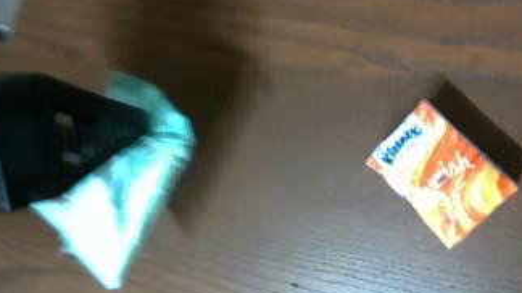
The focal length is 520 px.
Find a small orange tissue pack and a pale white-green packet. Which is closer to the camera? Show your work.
Small orange tissue pack: at (430, 163), depth ≈ 29.5 cm
Pale white-green packet: at (102, 216), depth ≈ 35.5 cm
Compare the depths: 29.5 < 35.5
Answer: small orange tissue pack
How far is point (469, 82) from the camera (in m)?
0.316
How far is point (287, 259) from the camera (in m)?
0.370
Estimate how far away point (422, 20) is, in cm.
32.4
